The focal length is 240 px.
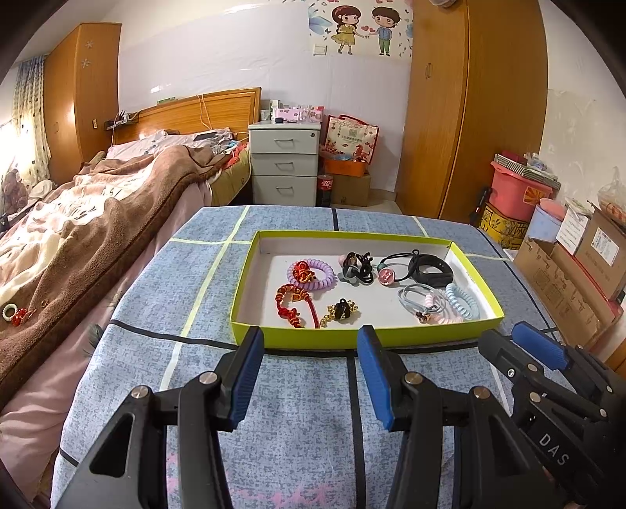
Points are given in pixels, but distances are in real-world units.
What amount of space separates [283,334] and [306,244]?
0.148m

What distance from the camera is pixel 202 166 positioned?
1015 mm

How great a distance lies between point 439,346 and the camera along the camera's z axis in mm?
203

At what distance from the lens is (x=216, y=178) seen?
949 mm

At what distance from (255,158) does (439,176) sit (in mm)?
977

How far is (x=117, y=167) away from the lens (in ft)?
3.431

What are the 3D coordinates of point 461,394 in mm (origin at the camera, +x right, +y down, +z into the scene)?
(56, 46, 67)

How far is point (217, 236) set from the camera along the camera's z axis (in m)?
0.340

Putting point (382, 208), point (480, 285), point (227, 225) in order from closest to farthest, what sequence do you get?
point (480, 285)
point (227, 225)
point (382, 208)

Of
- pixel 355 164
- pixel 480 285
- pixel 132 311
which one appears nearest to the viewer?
pixel 132 311

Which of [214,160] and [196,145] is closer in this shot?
[214,160]

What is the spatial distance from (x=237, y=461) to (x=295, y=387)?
76 millimetres

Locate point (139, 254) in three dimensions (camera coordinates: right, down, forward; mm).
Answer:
(-412, -37, 475)

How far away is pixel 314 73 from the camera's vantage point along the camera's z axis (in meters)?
1.250

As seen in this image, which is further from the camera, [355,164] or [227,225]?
[355,164]

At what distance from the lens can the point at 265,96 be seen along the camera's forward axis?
53.89 inches

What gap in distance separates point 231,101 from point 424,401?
183.4cm

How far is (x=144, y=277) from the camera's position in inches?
10.04

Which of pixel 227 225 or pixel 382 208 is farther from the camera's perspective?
pixel 382 208

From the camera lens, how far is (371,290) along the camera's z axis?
26.2 centimetres

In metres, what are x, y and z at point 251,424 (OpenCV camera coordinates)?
(-0.042, 0.113, 0.146)

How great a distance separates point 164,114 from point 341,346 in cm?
206.8

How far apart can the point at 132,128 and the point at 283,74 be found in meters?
1.347
